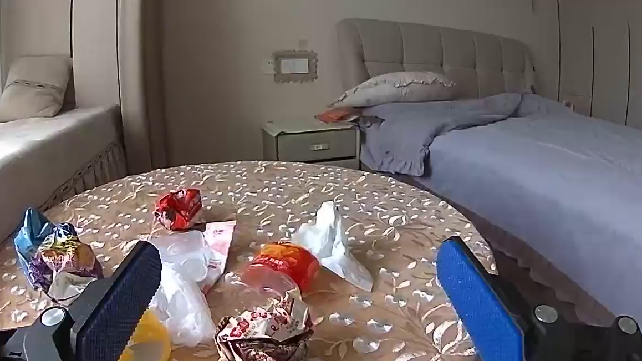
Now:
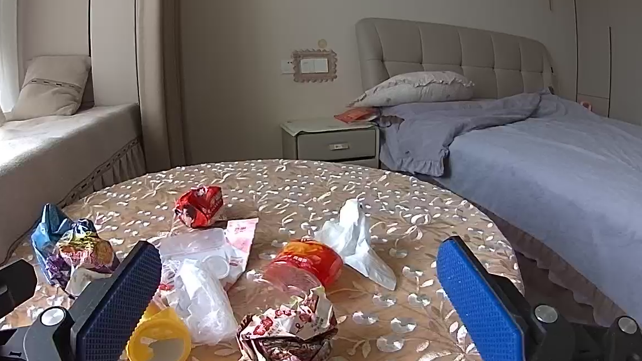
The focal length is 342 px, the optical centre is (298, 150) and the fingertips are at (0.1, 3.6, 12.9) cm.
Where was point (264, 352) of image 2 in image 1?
[241, 354]
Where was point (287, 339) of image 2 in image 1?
[263, 341]
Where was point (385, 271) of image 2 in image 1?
[361, 273]
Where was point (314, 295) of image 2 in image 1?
[289, 297]
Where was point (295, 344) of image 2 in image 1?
[271, 346]
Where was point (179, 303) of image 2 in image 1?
[158, 305]
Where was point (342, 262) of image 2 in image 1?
[318, 264]
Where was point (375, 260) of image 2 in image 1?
[351, 262]
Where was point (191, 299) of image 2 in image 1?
[170, 302]
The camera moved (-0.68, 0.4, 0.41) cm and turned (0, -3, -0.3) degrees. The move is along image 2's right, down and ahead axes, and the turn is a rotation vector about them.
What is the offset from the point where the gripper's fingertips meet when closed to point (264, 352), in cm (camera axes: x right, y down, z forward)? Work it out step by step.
In image 1: (241, 354)
Lens distortion: too large to triangulate
Depth by eye ≈ 21.4 cm
Right of the camera ≈ -2.4 cm
Down from the camera ≈ 14.6 cm
Offset = (right, down, depth) - fingertips = (-2.4, 14.6, 21.4) - (0.1, 3.6, 12.9) = (-2.5, 11.0, 8.5) cm
Between the fingers? no
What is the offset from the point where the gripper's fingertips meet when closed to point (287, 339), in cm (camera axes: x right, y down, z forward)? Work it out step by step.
In image 1: (263, 341)
Lens distortion: too large to triangulate
Depth by eye ≈ 22.2 cm
Right of the camera ≈ -0.8 cm
Down from the camera ≈ 13.8 cm
Offset = (right, down, depth) - fingertips = (-0.8, 13.8, 22.2) - (0.1, 3.6, 12.9) = (-0.9, 10.2, 9.3) cm
Between the fingers? no
